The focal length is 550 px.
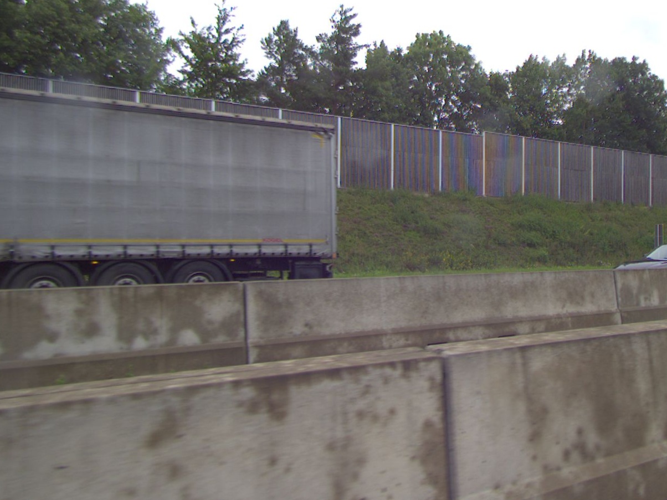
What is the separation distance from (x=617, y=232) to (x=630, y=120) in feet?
53.0

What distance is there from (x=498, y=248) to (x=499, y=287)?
24874mm

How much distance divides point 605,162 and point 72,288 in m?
49.2

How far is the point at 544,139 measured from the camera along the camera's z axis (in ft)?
141

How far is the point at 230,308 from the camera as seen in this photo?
614 centimetres

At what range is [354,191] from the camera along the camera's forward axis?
12773 millimetres

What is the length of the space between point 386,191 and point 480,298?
610 centimetres

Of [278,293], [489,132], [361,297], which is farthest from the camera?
[489,132]

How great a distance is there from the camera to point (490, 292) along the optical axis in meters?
7.49

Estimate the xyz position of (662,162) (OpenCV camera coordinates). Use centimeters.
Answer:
(3209, -812, 4917)

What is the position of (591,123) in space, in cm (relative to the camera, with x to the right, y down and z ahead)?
(2538, -1190, 5037)

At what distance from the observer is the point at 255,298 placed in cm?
625

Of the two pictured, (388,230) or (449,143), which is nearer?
(388,230)

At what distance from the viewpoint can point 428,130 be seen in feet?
127

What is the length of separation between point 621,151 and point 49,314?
168 feet

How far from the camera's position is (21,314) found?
5.41 meters

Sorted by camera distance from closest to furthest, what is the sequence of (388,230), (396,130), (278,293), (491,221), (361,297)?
(278,293) → (361,297) → (388,230) → (491,221) → (396,130)

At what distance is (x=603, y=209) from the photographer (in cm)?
4220

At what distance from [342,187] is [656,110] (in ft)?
150

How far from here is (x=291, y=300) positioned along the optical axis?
20.9 feet

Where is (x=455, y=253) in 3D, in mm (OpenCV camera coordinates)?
(6888, 196, 30222)

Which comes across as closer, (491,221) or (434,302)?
(434,302)

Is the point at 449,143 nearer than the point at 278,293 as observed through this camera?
No
